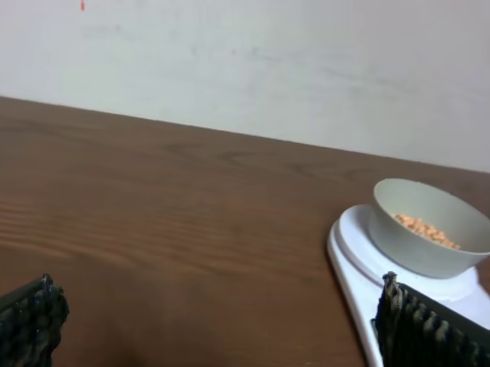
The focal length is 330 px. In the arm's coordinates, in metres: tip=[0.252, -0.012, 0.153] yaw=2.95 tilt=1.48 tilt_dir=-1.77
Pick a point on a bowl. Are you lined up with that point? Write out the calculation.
Bowl: at (403, 197)
Spot straight below the gripper: below the picture
Offset right in the picture ≈ 0.227 m
Offset up in the picture ≈ 0.256 m
Picture right, in the arm's axes = (cos(yaw), sin(yaw)) = (cos(2.95), sin(2.95)) = (-0.982, 0.190)
Picture up, in the arm's axes = (-sin(yaw), cos(yaw)) = (-0.190, -0.982)
Move = offset right · picture right + offset up · picture up = 0.227 · (-0.982, 0.190) + 0.256 · (-0.190, -0.982) = (-0.272, -0.208) m
Goal = tip + move = (0.252, -0.012) + (-0.272, -0.208) = (-0.020, -0.220) m
Length of the move = √((-0.272)² + (-0.208)²) = 0.342 m
Lined up (within 0.02 m)? 0.342 ≥ 0.02, so no
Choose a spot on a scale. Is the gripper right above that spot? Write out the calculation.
Scale: at (360, 264)
Spot straight below the gripper: below the picture
Offset right in the picture ≈ 0.160 m
Offset up in the picture ≈ 0.173 m
Picture right, in the arm's axes = (cos(yaw), sin(yaw)) = (cos(2.95), sin(2.95)) = (-0.982, 0.190)
Picture up, in the arm's axes = (-sin(yaw), cos(yaw)) = (-0.190, -0.982)
Move = offset right · picture right + offset up · picture up = 0.160 · (-0.982, 0.190) + 0.173 · (-0.190, -0.982) = (-0.190, -0.139) m
Goal = tip + move = (0.252, -0.012) + (-0.190, -0.139) = (0.062, -0.151) m
Length of the move = √((-0.190)² + (-0.139)²) = 0.235 m
Lined up (within 0.02 m)? 0.235 ≥ 0.02, so no
